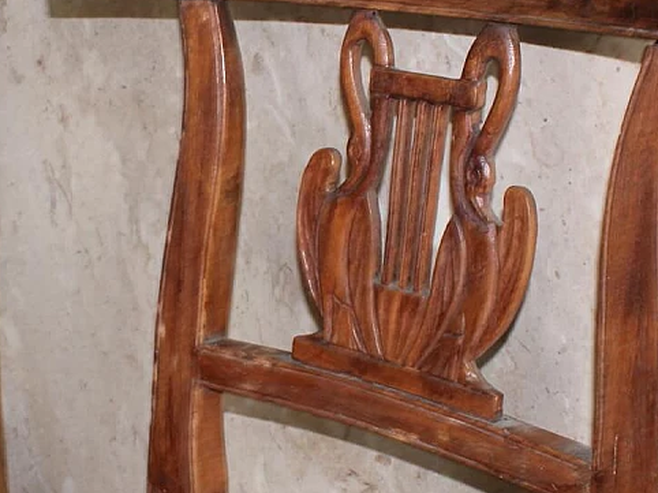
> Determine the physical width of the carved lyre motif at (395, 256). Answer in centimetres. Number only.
12.0
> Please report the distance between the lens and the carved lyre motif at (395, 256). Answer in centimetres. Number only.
97.4
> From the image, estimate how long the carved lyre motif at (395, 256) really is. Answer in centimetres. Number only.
19.2
